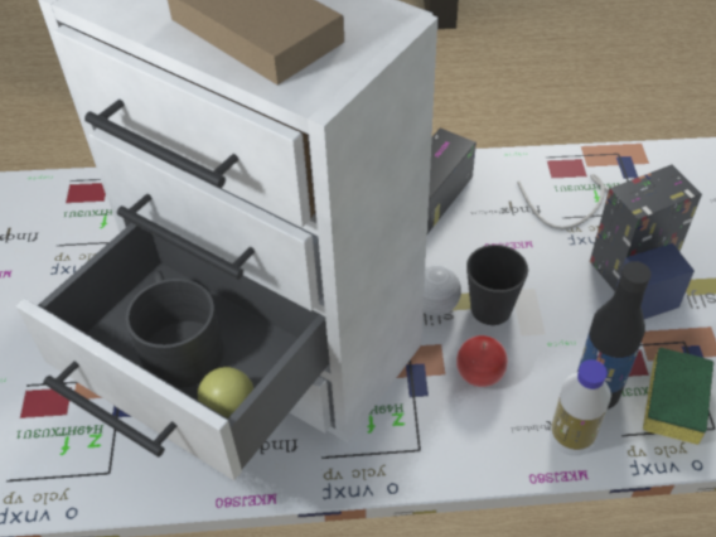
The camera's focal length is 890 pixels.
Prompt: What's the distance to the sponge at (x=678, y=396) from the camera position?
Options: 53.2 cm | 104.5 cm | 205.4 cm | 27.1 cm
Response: 104.5 cm

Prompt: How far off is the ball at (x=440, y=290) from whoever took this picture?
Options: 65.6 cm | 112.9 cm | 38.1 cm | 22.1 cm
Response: 112.9 cm

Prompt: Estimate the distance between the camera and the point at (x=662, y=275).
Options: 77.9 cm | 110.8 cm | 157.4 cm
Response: 110.8 cm

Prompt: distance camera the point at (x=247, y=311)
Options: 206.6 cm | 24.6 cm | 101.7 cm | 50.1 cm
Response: 101.7 cm

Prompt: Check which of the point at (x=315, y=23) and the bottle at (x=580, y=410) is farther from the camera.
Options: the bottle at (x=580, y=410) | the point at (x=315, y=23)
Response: the bottle at (x=580, y=410)

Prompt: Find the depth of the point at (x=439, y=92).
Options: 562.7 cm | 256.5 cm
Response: 256.5 cm

